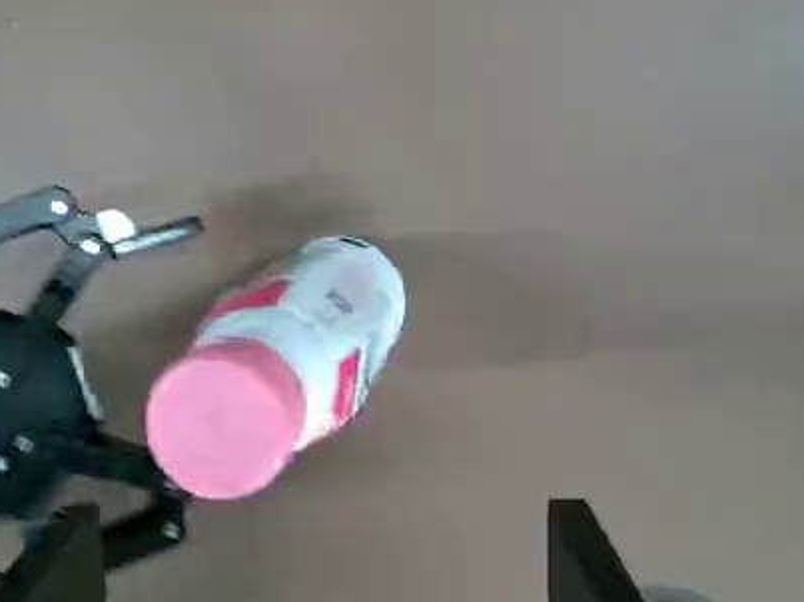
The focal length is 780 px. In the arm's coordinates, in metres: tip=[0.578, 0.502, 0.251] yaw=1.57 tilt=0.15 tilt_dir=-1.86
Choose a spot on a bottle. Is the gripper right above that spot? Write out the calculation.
Bottle: at (284, 359)
Spot straight below the gripper: (425, 311)
Gap right in the picture ≈ -0.024 m
Gap up in the picture ≈ 0.016 m, after correcting for the viewing angle (in raw pixels, the point is below the landing spot)
Picture right, in the arm's axes = (cos(yaw), sin(yaw)) = (cos(1.57), sin(1.57)) = (0.001, 1.000)
Picture up, in the arm's axes = (-sin(yaw), cos(yaw)) = (-1.000, 0.001)
Move = gap right × picture right + gap up × picture up = -0.024 × (0.001, 1.000) + 0.016 × (-1.000, 0.001) = (-0.016, -0.024) m
New position = tip + move = (0.578, 0.502) + (-0.016, -0.024) = (0.562, 0.478) m
Length of the move = √((-0.016)² + (-0.024)²) = 0.029 m
Lined up (within 0.02 m)? 0.029 ≥ 0.02, so no
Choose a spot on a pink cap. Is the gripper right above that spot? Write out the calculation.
Pink cap: at (226, 405)
Spot straight below the gripper: (425, 311)
Gap right in the picture ≈ -0.035 m
Gap up in the picture ≈ 0.008 m, after correcting for the viewing angle (in raw pixels, the point is below the landing spot)
Picture right, in the arm's axes = (cos(yaw), sin(yaw)) = (cos(1.57), sin(1.57)) = (0.001, 1.000)
Picture up, in the arm's axes = (-sin(yaw), cos(yaw)) = (-1.000, 0.001)
Move = gap right × picture right + gap up × picture up = -0.035 × (0.001, 1.000) + 0.008 × (-1.000, 0.001) = (-0.008, -0.035) m
New position = tip + move = (0.578, 0.502) + (-0.008, -0.035) = (0.570, 0.467) m
Length of the move = √((-0.008)² + (-0.035)²) = 0.036 m
Lined up (within 0.02 m)? 0.036 ≥ 0.02, so no
